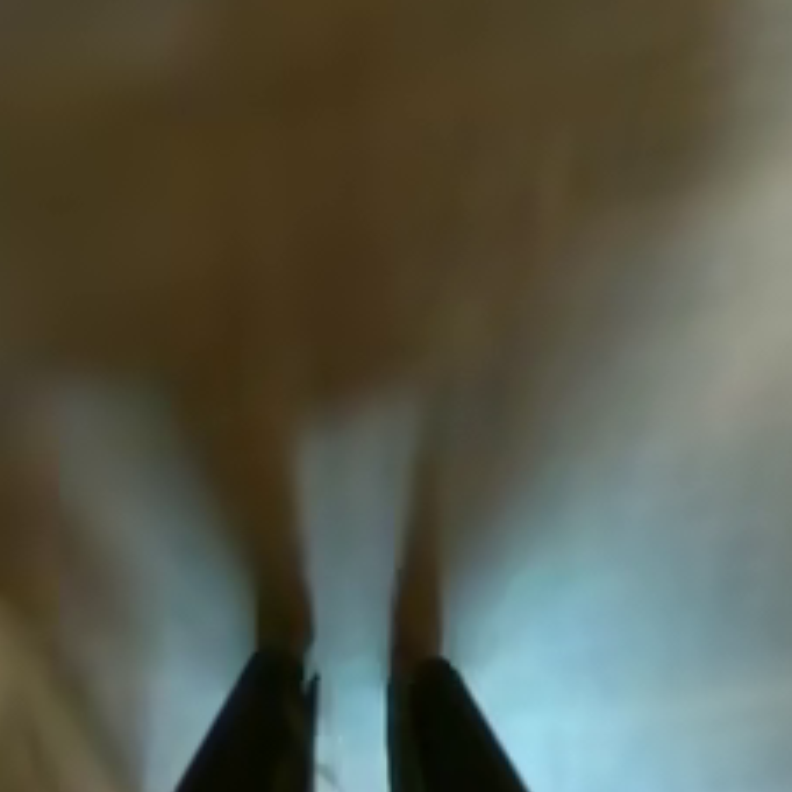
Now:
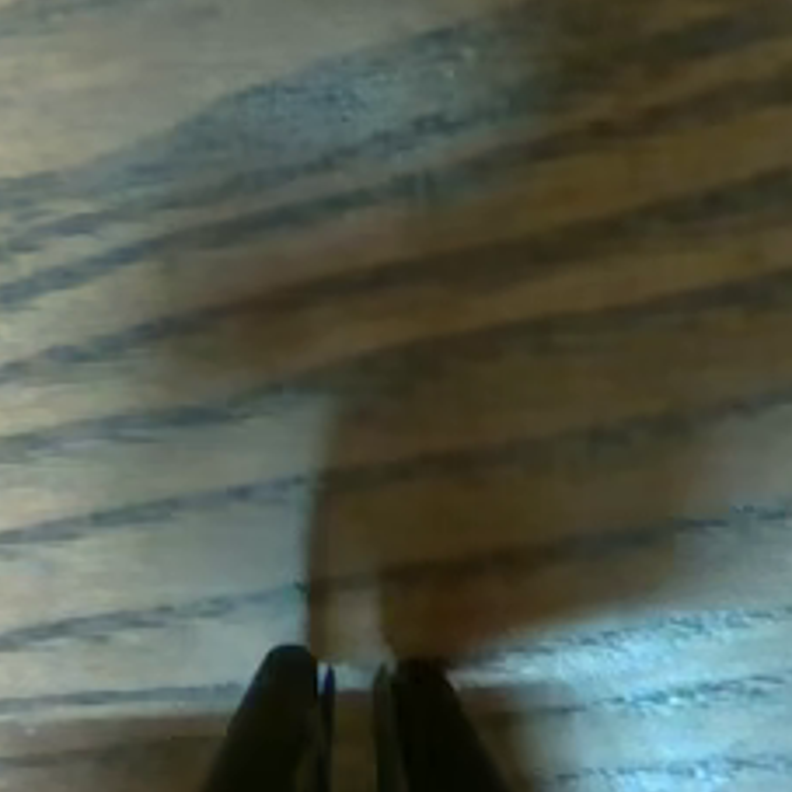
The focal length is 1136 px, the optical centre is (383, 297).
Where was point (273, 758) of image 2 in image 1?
on the gripper
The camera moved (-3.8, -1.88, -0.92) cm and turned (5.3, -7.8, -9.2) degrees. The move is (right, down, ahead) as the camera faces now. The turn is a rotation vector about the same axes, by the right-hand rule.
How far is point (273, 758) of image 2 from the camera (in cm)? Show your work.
Same point in image 1: it moves with the camera, so can't triangulate
Estimated depth: about 7.3 cm
